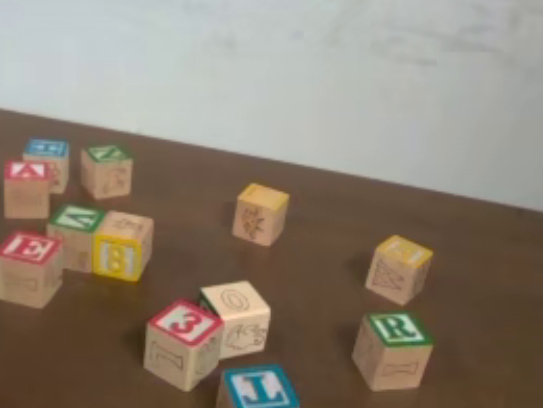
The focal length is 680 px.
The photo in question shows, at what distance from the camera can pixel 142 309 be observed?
40.3 centimetres

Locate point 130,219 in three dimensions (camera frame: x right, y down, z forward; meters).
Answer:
(-0.091, 0.010, 0.430)

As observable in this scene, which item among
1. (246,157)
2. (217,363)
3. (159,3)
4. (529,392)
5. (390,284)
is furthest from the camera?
(246,157)

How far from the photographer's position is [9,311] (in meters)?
0.379

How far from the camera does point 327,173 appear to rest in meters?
0.631

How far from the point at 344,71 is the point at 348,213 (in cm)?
12.6

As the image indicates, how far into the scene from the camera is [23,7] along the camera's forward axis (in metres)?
0.593

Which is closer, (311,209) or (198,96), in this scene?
(311,209)

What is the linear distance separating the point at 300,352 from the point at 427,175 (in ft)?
0.956

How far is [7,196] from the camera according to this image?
0.465 meters

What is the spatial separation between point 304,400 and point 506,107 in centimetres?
35.4

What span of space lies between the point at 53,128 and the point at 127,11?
12.9 centimetres

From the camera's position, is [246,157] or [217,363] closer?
[217,363]

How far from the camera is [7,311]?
378 mm

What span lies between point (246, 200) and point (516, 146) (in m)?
0.269

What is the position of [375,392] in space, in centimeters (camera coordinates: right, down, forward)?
(5.7, 10.4, 37.3)

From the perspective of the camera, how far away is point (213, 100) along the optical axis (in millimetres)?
616

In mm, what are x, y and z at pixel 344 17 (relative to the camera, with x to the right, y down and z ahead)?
(60, -155, 572)

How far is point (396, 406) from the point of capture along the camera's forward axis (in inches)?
14.41

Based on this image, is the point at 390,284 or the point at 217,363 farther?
the point at 390,284

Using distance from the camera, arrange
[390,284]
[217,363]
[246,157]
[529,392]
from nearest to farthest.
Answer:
[217,363]
[529,392]
[390,284]
[246,157]

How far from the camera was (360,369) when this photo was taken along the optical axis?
15.21 inches

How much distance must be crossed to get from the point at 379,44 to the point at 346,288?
0.747 feet
